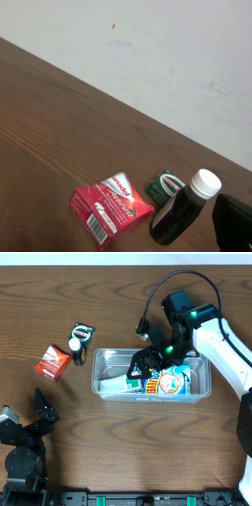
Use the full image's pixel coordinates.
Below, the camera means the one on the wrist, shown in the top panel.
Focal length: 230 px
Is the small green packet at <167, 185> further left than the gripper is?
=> No.
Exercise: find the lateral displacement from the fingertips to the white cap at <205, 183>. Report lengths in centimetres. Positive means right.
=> 12.0
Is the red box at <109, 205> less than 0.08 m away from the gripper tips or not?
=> No.
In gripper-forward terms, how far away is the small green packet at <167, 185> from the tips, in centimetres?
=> 21.5
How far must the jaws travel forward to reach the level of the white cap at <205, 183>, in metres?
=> 0.132
